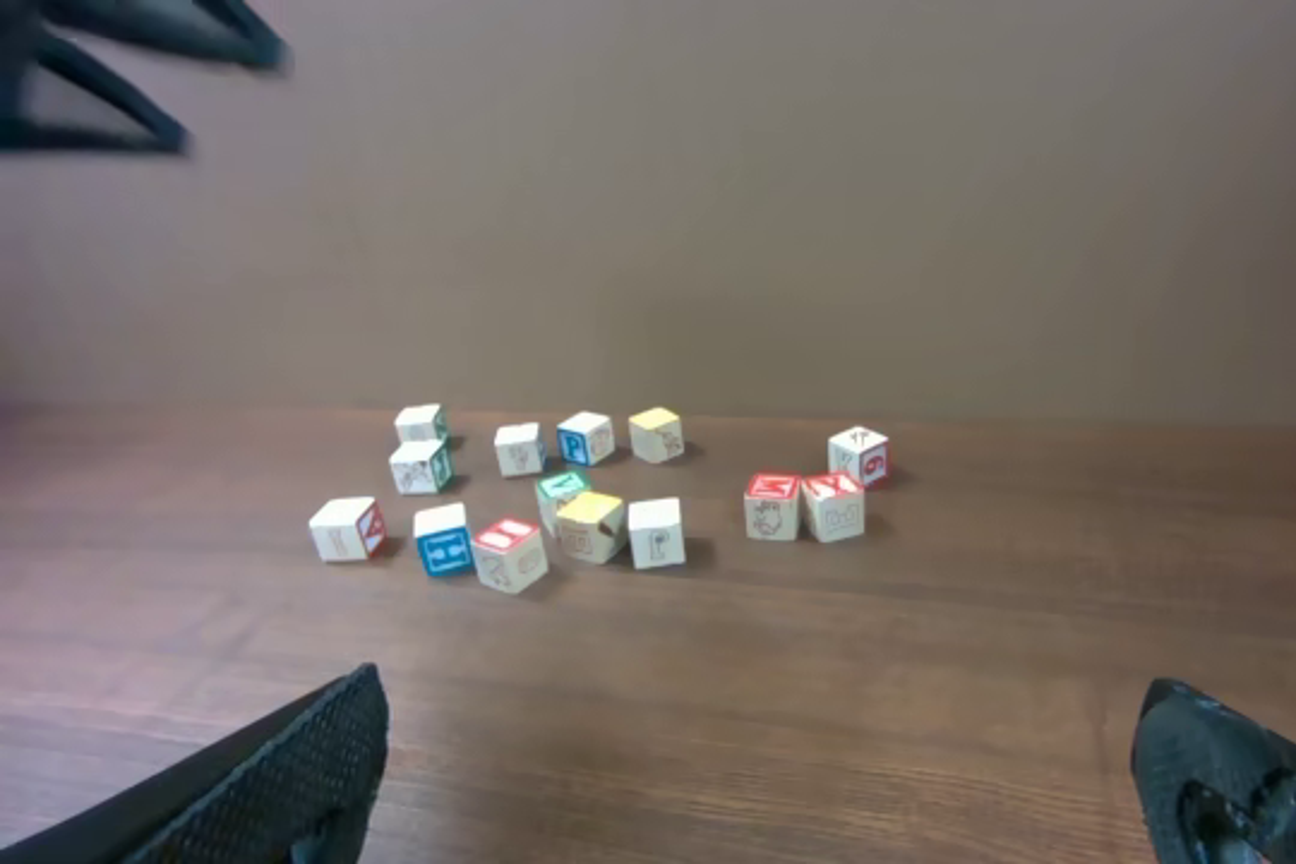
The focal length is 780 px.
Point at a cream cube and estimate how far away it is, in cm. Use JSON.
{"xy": [349, 519], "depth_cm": 48.0}
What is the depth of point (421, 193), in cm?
63.4
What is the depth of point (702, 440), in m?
0.617
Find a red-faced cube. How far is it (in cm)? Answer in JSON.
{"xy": [510, 543], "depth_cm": 44.0}
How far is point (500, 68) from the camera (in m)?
0.578
